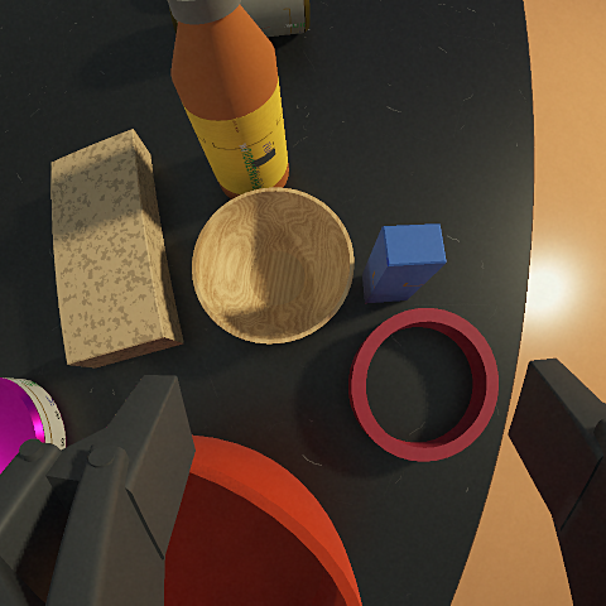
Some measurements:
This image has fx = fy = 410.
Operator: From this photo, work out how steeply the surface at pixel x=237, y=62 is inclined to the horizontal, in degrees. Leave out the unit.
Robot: 69
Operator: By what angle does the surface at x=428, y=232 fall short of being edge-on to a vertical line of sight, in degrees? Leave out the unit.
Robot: 90
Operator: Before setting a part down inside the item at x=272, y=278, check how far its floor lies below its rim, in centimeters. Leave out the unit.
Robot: 3.7
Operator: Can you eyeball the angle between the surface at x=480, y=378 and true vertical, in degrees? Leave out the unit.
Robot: 1
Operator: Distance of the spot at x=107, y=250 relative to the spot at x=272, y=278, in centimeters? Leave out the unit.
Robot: 10.9
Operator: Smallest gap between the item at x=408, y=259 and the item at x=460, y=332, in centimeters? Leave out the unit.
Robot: 1.0
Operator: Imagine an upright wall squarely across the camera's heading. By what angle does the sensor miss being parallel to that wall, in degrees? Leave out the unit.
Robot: 79
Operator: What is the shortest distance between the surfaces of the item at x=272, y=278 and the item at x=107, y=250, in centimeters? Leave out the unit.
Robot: 2.4
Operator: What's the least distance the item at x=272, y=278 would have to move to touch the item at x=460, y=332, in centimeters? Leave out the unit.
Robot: 2.6
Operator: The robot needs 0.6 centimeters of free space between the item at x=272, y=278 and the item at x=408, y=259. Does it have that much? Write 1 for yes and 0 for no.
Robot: 1
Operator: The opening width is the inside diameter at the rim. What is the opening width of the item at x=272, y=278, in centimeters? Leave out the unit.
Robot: 9.0
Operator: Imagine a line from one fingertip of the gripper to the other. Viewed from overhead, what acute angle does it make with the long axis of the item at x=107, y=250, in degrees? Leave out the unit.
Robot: 76
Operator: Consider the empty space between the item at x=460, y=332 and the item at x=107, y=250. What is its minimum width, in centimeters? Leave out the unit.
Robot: 11.0
